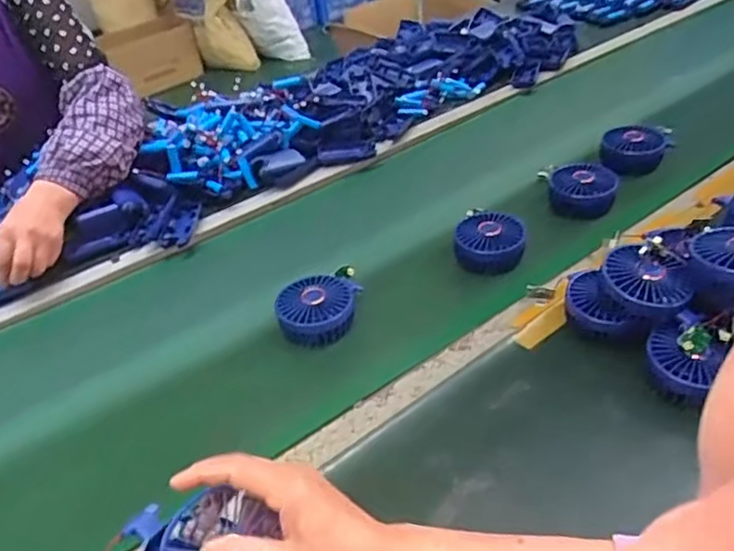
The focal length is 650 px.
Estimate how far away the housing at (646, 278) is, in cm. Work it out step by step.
Endpoints: (604, 259), (688, 303)
Actual size ≈ 9.4 cm
Apparent size = sqrt((688 - 604)^2 + (303 - 259)^2) = 95 px
Depth = focal length * actual size / apparent size = 650 * 9.4 / 95 = 64.3 cm
